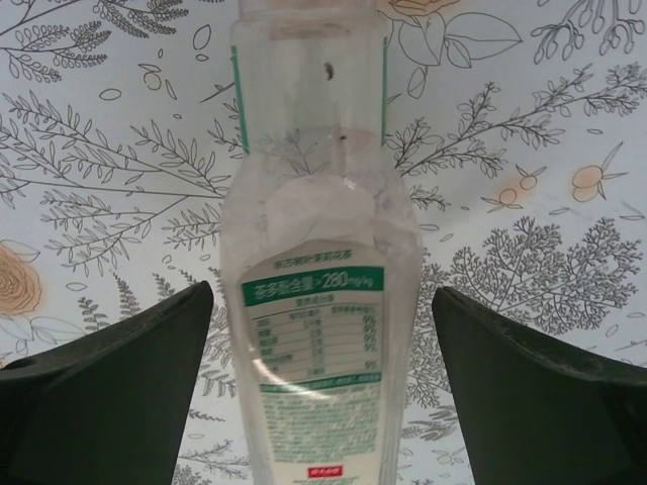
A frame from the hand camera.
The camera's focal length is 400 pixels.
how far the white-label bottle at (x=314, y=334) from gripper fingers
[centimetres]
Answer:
Something like 3.4 centimetres.
